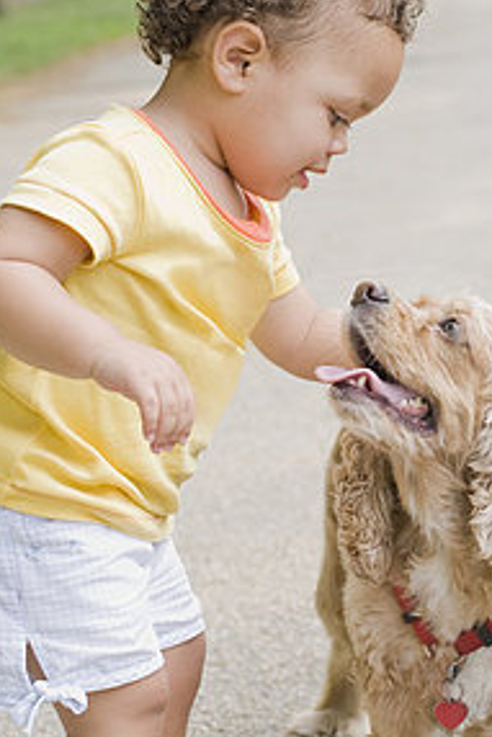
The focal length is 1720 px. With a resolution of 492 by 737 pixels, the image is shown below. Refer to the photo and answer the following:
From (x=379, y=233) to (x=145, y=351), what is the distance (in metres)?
6.67

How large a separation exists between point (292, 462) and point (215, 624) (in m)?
1.29

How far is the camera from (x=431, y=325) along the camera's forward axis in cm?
291

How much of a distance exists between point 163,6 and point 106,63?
17080 millimetres

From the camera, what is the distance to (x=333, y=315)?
3.09m

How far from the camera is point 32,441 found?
263 cm

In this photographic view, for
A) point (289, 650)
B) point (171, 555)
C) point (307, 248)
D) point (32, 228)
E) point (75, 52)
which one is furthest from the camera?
point (75, 52)

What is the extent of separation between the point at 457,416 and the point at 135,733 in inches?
29.6

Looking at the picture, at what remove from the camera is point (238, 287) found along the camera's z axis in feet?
9.00

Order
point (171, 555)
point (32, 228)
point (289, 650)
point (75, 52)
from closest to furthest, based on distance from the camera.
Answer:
point (32, 228) → point (171, 555) → point (289, 650) → point (75, 52)

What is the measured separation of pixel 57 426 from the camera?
2.62 meters

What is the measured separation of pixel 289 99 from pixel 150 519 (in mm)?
691

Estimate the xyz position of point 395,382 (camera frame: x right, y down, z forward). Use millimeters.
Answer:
(256, 24, 2939)

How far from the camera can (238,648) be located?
161 inches

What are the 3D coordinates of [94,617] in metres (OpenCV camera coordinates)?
(-0.23, 0.38, 2.60)

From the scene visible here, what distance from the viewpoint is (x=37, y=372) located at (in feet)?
8.58

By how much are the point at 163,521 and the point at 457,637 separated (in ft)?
1.91

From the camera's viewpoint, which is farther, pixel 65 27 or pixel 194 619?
pixel 65 27

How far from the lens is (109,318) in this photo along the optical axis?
2602 millimetres

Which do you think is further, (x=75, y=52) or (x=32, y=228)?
(x=75, y=52)

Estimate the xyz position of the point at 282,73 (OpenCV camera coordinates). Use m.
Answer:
(0.06, -0.45, 2.66)

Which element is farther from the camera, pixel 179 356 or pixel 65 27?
pixel 65 27

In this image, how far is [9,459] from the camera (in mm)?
2621
